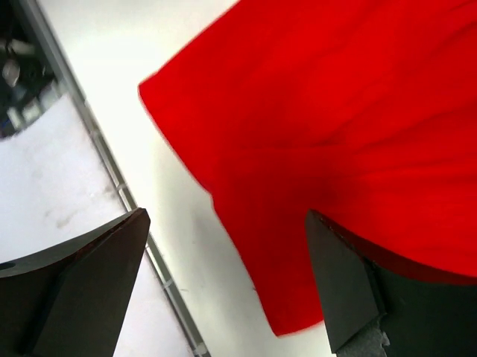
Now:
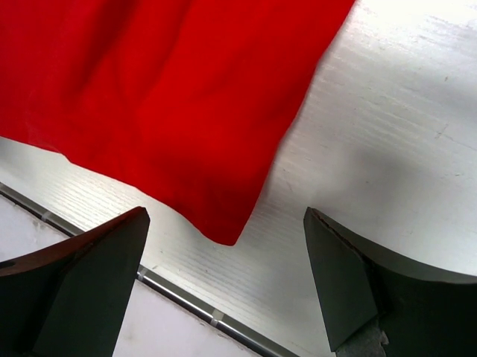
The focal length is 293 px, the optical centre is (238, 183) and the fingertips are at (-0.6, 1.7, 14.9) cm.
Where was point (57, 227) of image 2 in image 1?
[124, 205]
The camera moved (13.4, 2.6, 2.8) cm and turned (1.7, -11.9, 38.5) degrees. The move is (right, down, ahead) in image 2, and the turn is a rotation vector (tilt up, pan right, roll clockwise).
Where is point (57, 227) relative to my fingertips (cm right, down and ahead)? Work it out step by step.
In image 1: (124, 205)
Lens distortion: small
Without the rotation = (124, 205) rotated by (-1.7, 11.9, -38.5) degrees = (224, 256)
Shift in x = 224 - 57 = 167 px
Pixels from centre = 224 - 238 = -14 px
Depth = (focal length × move right - pixels from centre × move ahead) / shift = (293 × 13.4 - (-14) × 2.8) / 167 = (3926.2 - (-39.2)) / 167 = 3965.4 / 167 = 23.7 cm
Right of the camera ≈ -14.9 cm
Down from the camera ≈ 3.6 cm
From the fingertips = (right, down, depth) - fingertips = (-14.9, 3.6, 23.7) - (-0.6, 1.7, 14.9) = (-14.3, 1.9, 8.8) cm
Between the fingers? no
